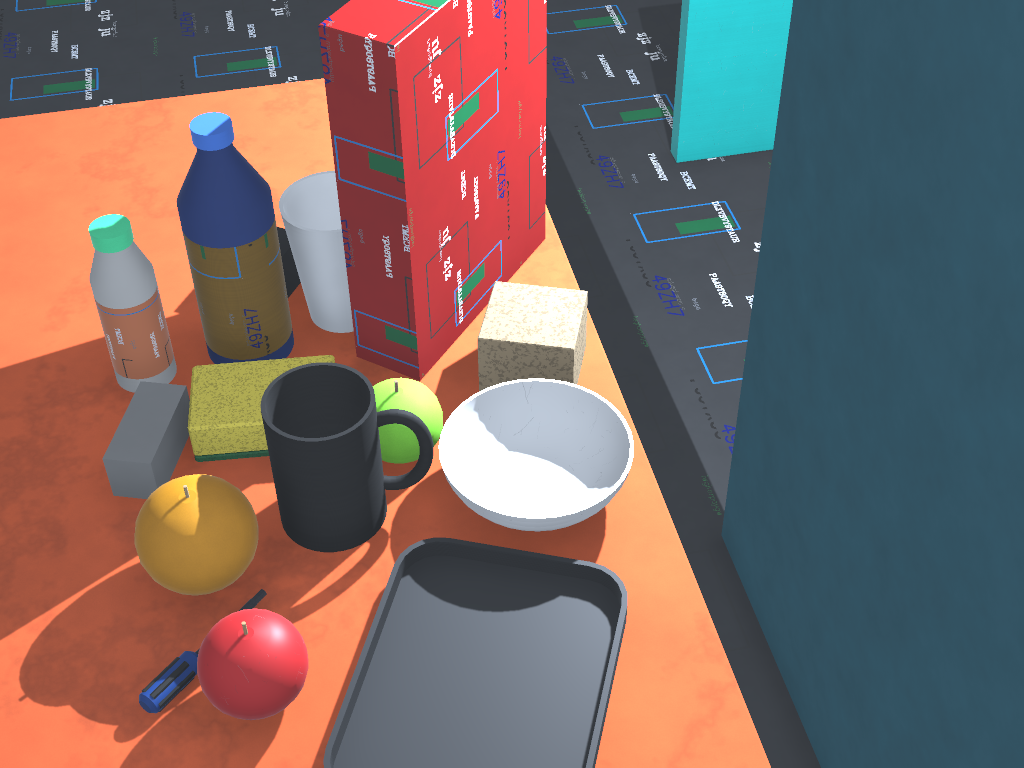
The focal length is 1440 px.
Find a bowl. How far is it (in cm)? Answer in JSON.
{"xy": [536, 453], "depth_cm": 107.1}
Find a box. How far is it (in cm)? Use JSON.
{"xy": [532, 334], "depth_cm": 108.6}
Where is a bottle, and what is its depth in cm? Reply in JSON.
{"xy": [129, 305], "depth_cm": 107.0}
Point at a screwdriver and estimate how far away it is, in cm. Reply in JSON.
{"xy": [178, 674], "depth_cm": 91.6}
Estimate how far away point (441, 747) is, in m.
0.890
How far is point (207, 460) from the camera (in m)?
1.073
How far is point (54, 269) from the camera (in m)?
1.245
